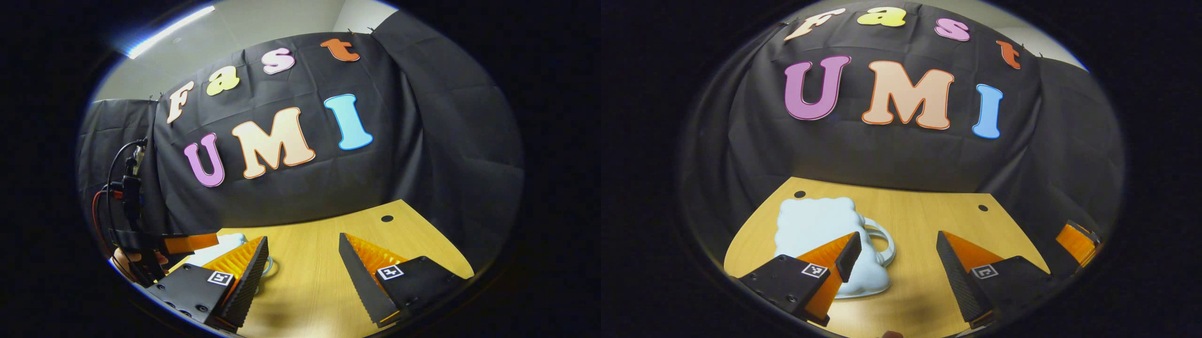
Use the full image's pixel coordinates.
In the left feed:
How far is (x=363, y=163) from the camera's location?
2.179ft

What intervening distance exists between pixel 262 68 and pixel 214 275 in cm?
100.2

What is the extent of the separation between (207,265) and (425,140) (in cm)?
97.3

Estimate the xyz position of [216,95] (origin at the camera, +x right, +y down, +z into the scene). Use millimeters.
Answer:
(-506, -531, 680)

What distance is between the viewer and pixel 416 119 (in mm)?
602

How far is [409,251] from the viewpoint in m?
0.33

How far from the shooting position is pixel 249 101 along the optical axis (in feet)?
2.24

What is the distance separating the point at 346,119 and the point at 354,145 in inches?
5.99

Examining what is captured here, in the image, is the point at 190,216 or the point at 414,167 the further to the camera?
the point at 190,216

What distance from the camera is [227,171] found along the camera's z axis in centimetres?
71.3

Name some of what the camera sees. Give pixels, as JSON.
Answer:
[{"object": "suitcase", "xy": [220, 245]}]

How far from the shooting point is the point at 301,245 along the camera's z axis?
57.0cm

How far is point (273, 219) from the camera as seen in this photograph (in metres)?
0.77

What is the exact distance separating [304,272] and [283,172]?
49.3cm

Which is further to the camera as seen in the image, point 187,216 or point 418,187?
point 187,216

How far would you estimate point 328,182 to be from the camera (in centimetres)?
69.4

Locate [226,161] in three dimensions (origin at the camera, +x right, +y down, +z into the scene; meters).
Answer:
(-0.385, -0.073, 0.705)
